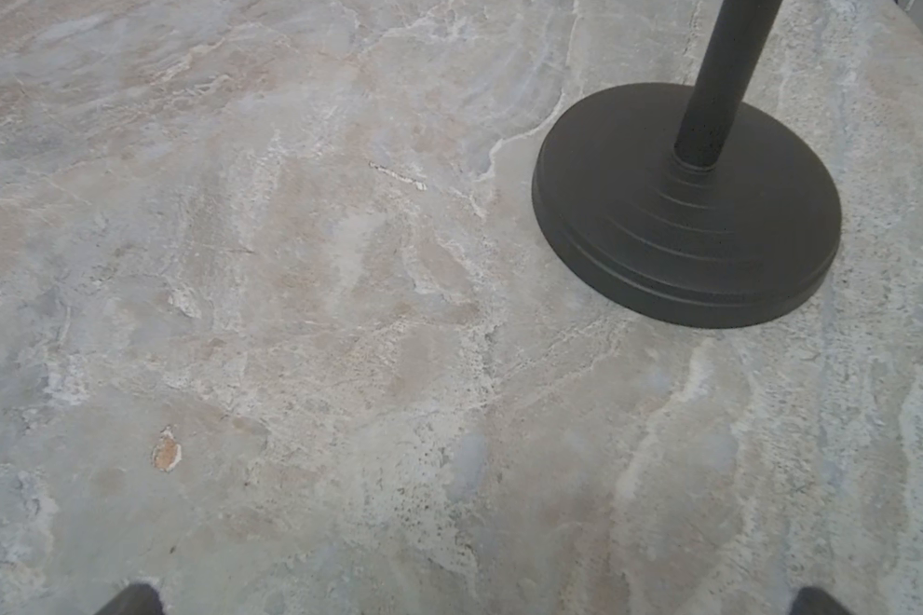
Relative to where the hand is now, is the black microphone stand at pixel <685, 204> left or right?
Right.
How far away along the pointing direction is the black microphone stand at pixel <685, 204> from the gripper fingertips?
0.152m.
